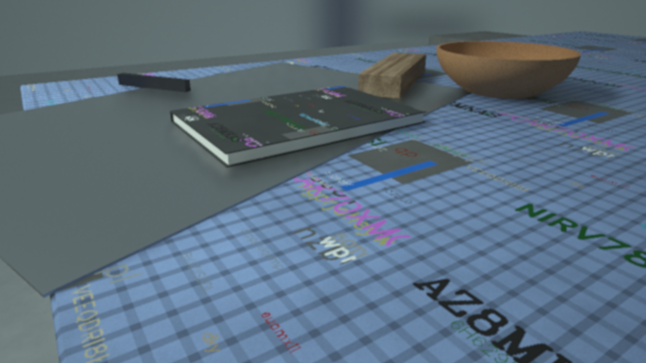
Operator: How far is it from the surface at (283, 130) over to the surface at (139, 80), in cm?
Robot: 26.0 centimeters
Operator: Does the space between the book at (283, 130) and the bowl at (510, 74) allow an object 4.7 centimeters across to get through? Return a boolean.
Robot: true
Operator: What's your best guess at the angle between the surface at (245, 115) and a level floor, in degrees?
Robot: 0°
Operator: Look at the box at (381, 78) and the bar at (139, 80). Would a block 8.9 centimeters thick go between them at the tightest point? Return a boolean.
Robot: true
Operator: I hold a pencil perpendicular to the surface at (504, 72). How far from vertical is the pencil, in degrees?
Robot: 68°
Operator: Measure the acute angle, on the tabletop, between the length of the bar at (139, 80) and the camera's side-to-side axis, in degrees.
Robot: 23°
